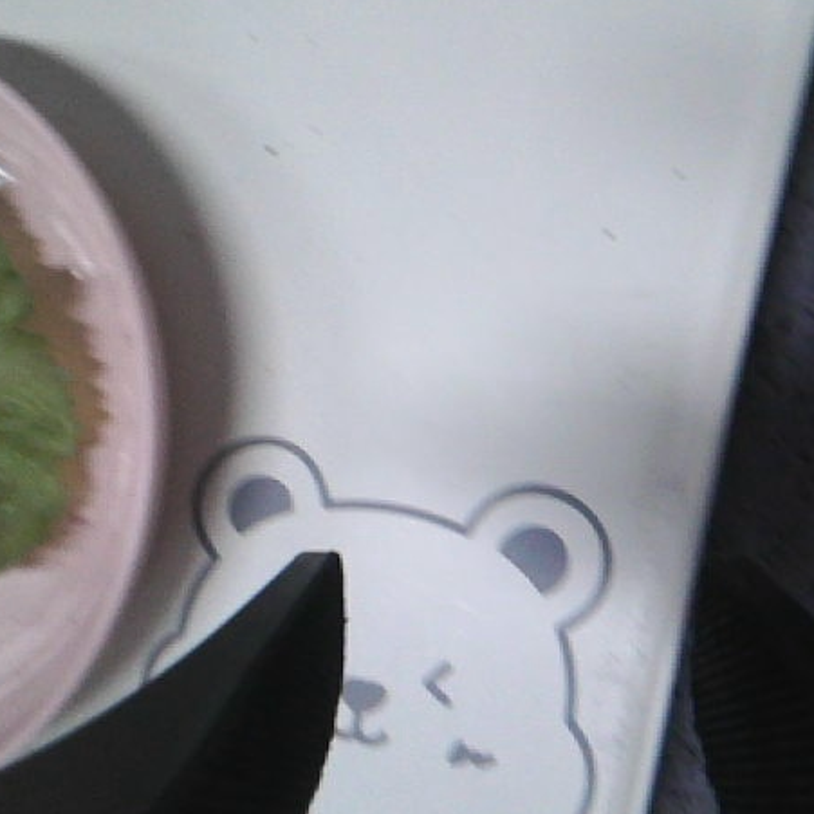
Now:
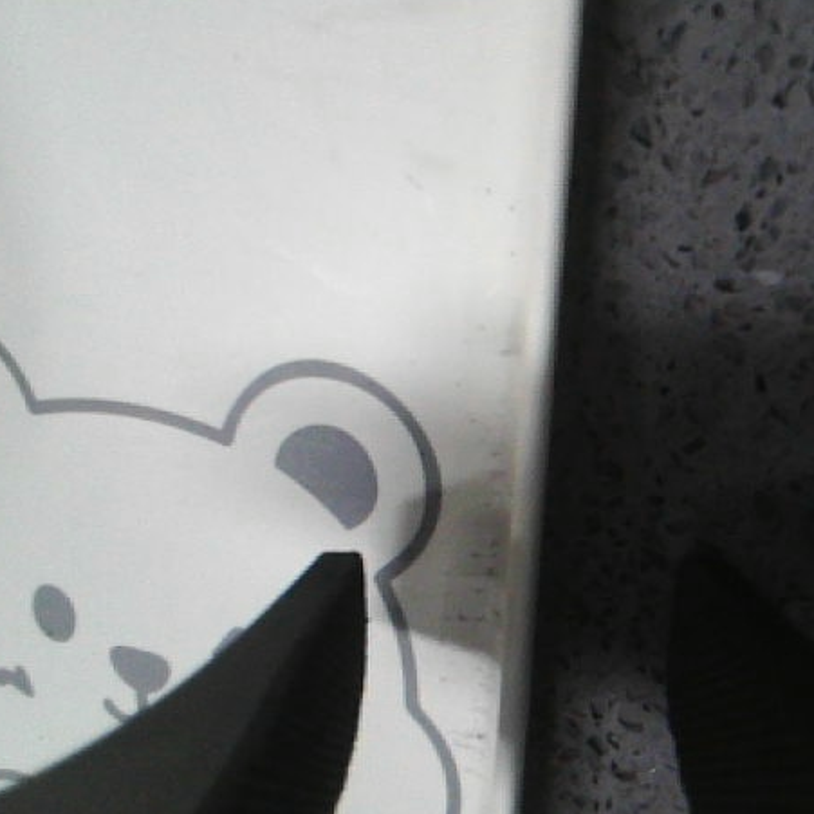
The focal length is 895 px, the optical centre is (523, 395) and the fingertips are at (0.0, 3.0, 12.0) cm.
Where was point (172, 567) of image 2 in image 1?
[408, 623]
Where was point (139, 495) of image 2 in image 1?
[395, 570]
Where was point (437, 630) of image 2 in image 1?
[597, 668]
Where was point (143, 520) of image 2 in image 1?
[394, 589]
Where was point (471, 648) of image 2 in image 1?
[621, 682]
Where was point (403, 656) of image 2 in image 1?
[567, 685]
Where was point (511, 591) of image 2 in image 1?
[652, 641]
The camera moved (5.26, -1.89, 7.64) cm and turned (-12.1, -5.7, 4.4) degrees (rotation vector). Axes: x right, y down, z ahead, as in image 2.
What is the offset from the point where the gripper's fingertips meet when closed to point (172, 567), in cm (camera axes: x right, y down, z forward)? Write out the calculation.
Match in image 1: (408, 623)
Lens distortion: small
With the camera's turn undone = (408, 623) rotated by (12.1, 5.7, -4.4) degrees = (510, 433)
Parallax in x = 510 - 172 = 338 px
Pixels from centre = 510 - 523 = -13 px
Depth = (focal length * move right - pixels from centre * move ahead) / parallax = (895 * 5.26 - (-13) * 7.64) / 338 = (4707.7 - (-99.32)) / 338 = 4807.02 / 338 = 14.2 cm
Right of the camera = (x - centre x) * depth / focal length = (172 - 523) * 14.2 / 895 = -5.6 cm
Down from the camera = (y - centre y) * depth / focal length = (567 - 395) * 14.2 / 895 = 2.7 cm
Offset = (right, down, depth) - fingertips = (-5.6, 2.7, 14.2) - (0.0, 3.0, 12.0) = (-5.6, -0.3, 2.2) cm
Between the fingers? no
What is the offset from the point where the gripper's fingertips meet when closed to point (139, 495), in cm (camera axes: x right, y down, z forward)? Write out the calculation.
Match in image 1: (395, 570)
Lens distortion: small
With the camera's turn undone = (395, 570) rotated by (12.1, 5.7, -4.4) degrees = (493, 384)
Parallax in x = 493 - 139 = 354 px
Pixels from centre = 493 - 523 = -30 px
Depth = (focal length * move right - pixels from centre * move ahead) / parallax = (895 * 5.26 - (-30) * 7.64) / 354 = (4707.7 - (-229.2)) / 354 = 4936.9 / 354 = 13.9 cm
Right of the camera = (x - centre x) * depth / focal length = (139 - 523) * 13.9 / 895 = -6.0 cm
Down from the camera = (y - centre y) * depth / focal length = (495 - 395) * 13.9 / 895 = 1.6 cm
Offset = (right, down, depth) - fingertips = (-6.0, 1.6, 13.9) - (0.0, 3.0, 12.0) = (-6.0, -1.4, 1.9) cm
Between the fingers? no
